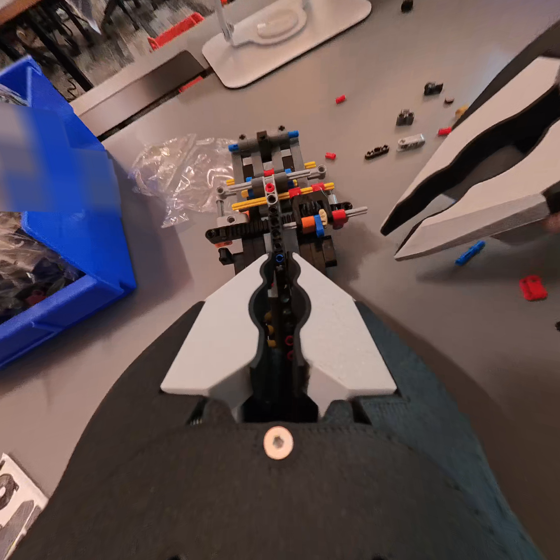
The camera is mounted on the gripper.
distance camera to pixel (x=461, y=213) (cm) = 11.3
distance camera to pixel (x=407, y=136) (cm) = 22.9
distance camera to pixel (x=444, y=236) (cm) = 12.0
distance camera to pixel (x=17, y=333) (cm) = 18.3
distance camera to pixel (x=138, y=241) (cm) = 25.9
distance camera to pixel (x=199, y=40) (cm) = 40.7
